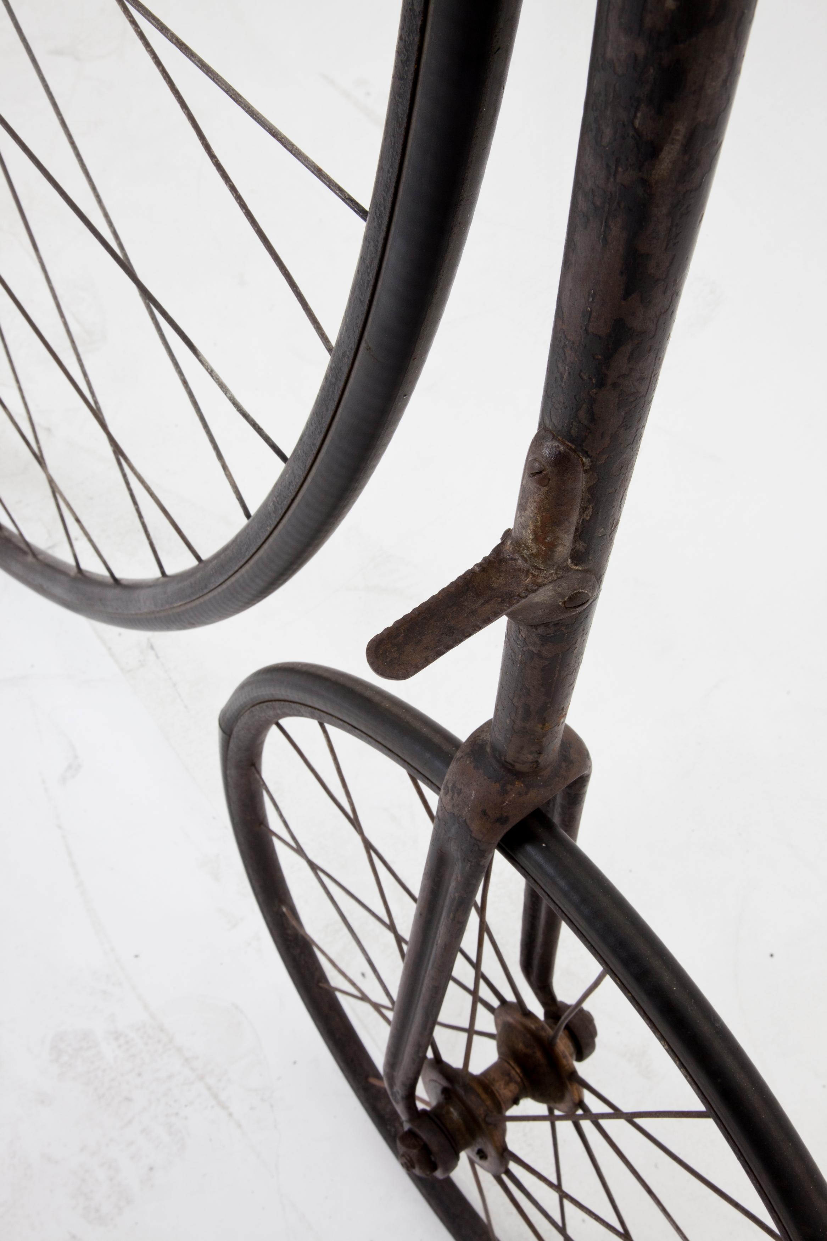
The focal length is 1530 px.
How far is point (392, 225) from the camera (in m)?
0.34
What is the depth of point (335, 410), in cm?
38.7
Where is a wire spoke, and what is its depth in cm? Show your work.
Position in the image: (357, 899)
Opposite edges: (253, 769), (493, 1038)
Size in pixels = √((493 - 253)² + (1038 - 769)²) = 361 px
Real size ≈ 14.0 cm
Depth = focal length · real size / size in pixels = 1530 · 14.0 / 361 = 59.3 cm
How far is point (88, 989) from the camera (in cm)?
71.4
